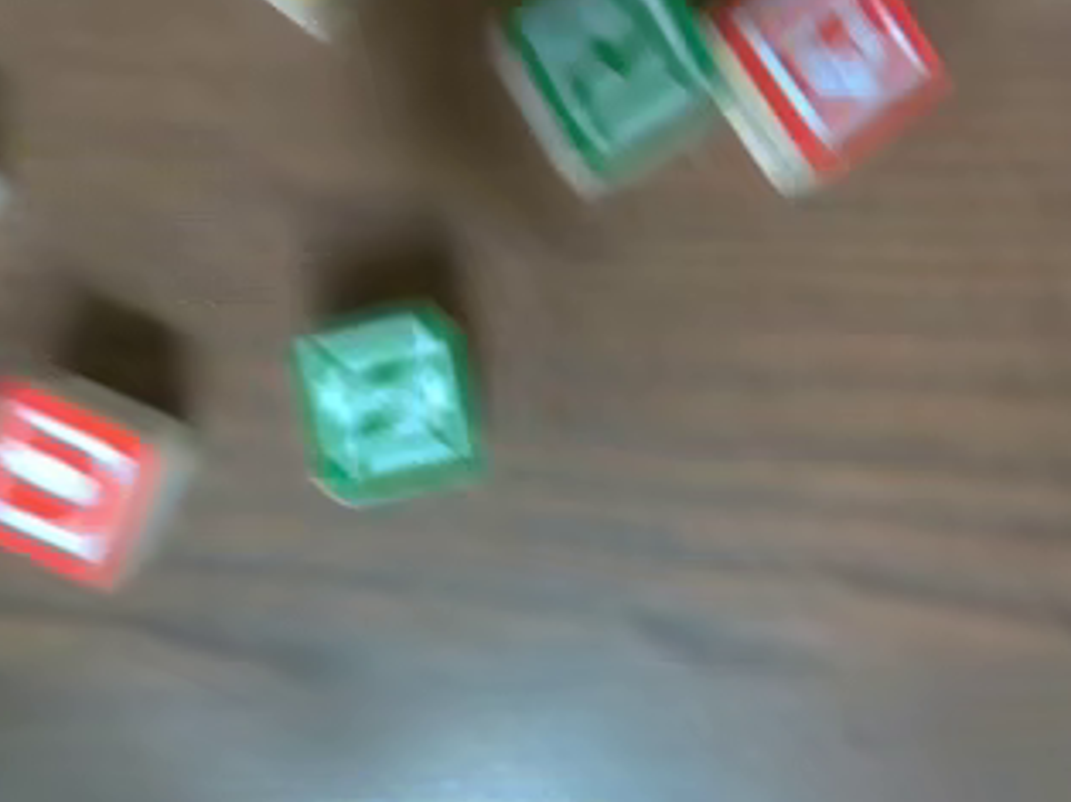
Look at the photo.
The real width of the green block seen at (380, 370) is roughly 31 mm.
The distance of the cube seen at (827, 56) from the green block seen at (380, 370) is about 96 mm.
